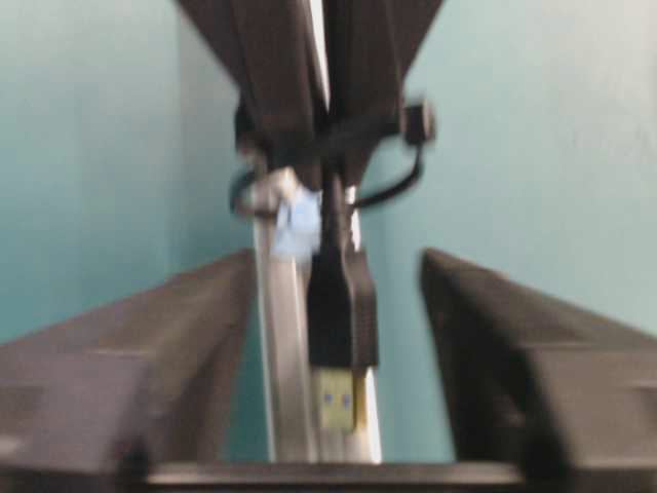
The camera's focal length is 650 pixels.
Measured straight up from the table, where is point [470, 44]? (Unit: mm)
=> 0 mm
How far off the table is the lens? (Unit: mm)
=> 211 mm
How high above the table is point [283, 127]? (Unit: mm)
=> 86 mm
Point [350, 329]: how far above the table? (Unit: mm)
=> 68 mm
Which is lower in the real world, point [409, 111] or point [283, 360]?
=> point [283, 360]
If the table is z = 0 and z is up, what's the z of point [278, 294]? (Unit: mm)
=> 25 mm
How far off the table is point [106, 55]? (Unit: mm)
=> 0 mm
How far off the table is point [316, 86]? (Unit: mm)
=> 80 mm
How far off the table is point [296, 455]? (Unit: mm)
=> 23 mm
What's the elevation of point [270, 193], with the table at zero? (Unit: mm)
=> 36 mm
